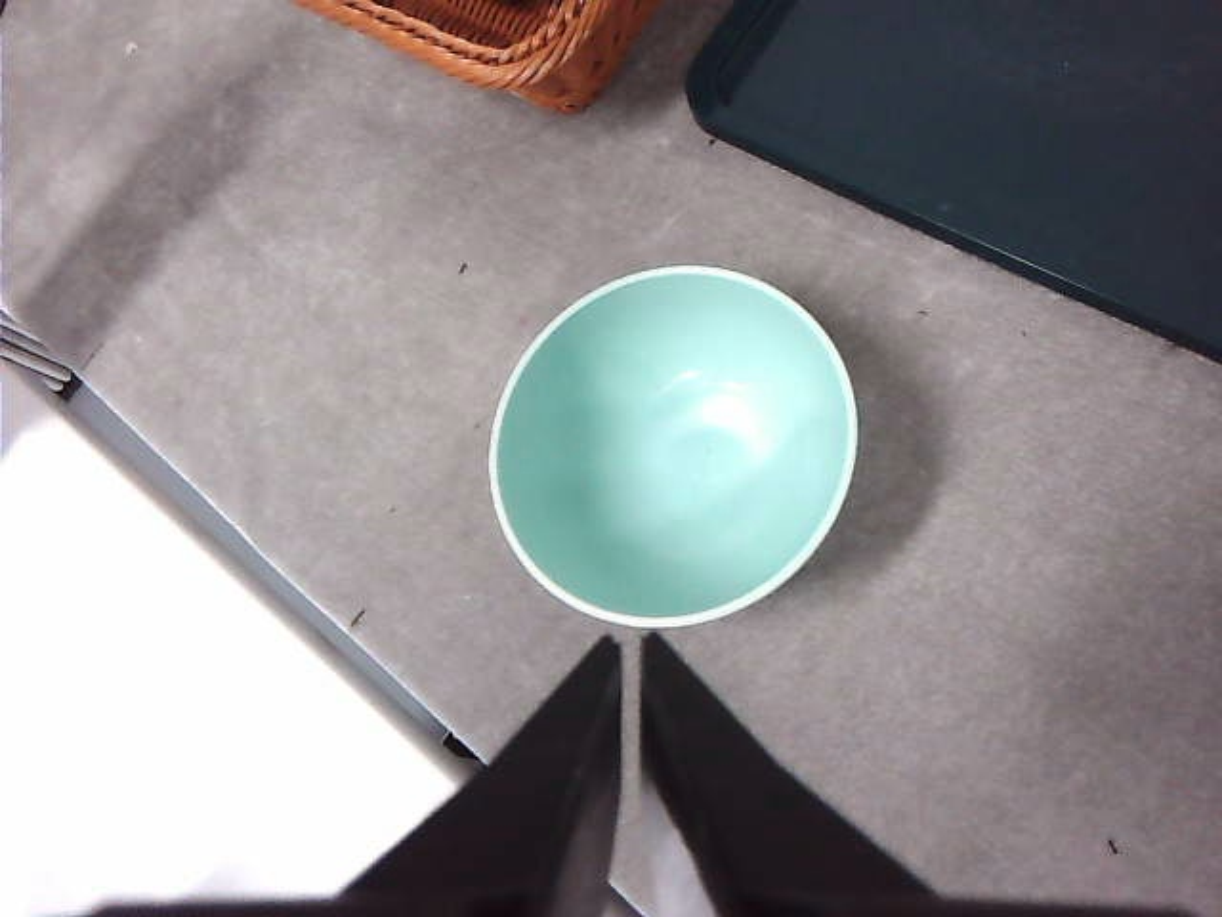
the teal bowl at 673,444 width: 4.9 in
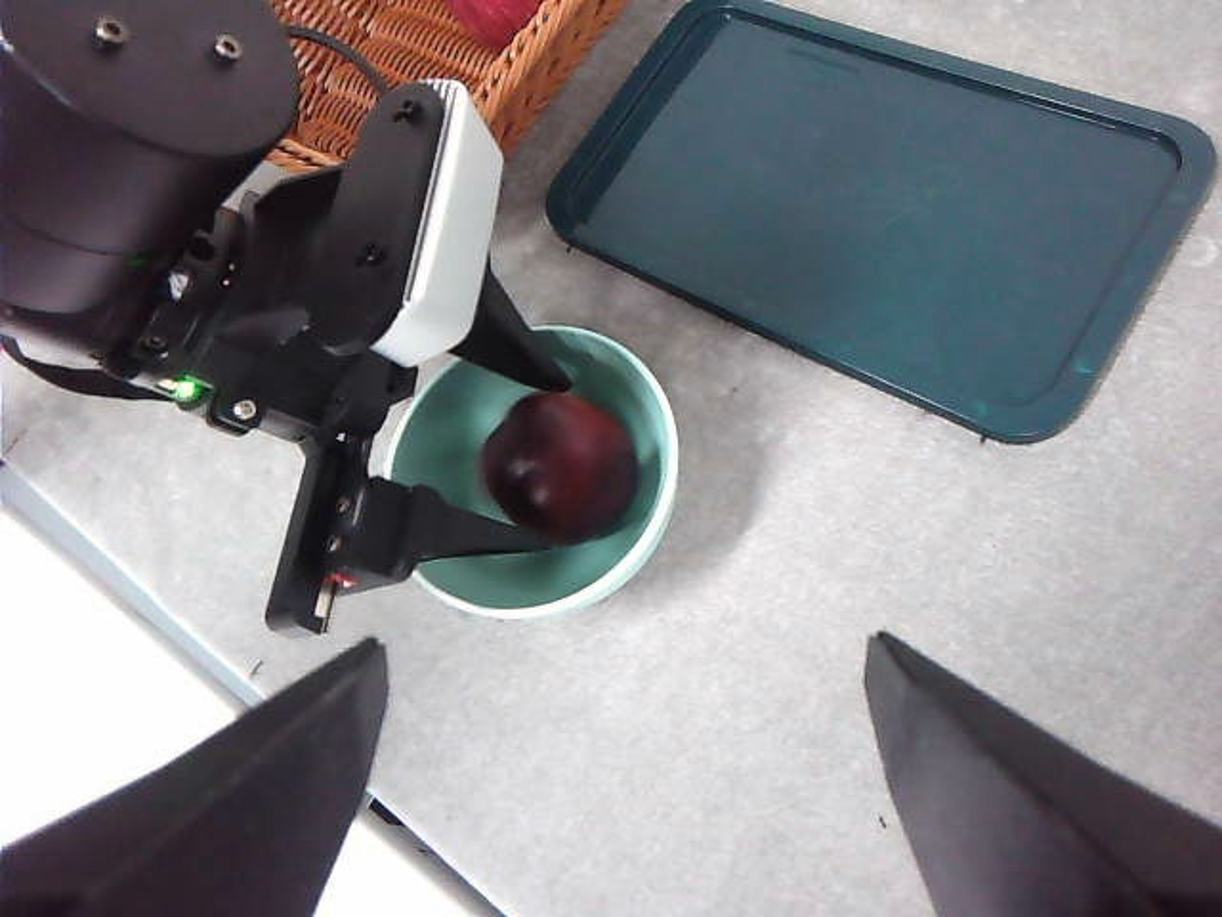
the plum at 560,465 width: 2.4 in
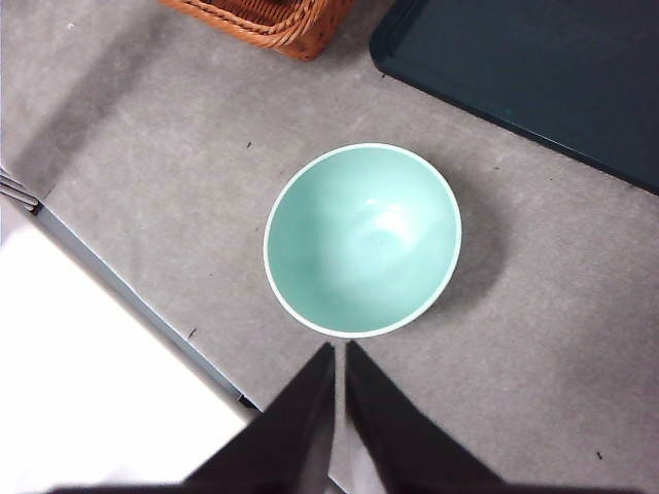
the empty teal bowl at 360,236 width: 4.9 in
